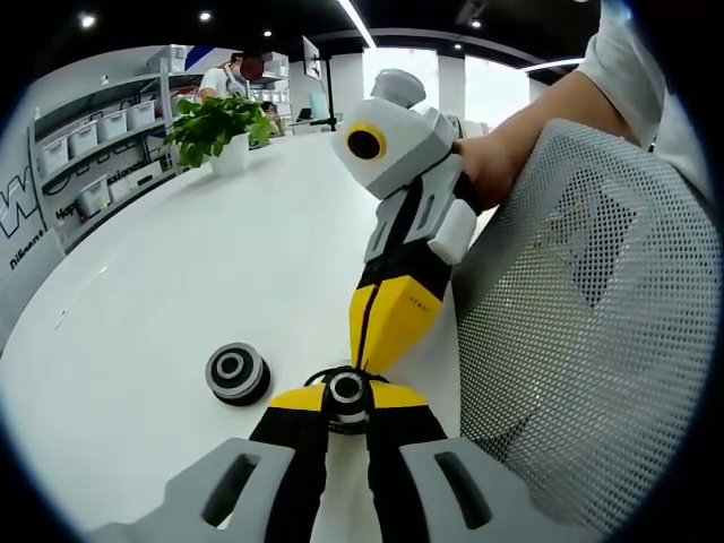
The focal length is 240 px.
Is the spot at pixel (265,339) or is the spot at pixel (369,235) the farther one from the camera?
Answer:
The spot at pixel (369,235).
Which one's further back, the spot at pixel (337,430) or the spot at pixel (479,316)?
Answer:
The spot at pixel (479,316).
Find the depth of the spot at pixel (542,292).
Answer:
About 13.6 cm.
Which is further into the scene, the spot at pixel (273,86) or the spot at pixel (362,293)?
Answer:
The spot at pixel (273,86).
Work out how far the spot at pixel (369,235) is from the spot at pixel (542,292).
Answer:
About 20.2 cm.
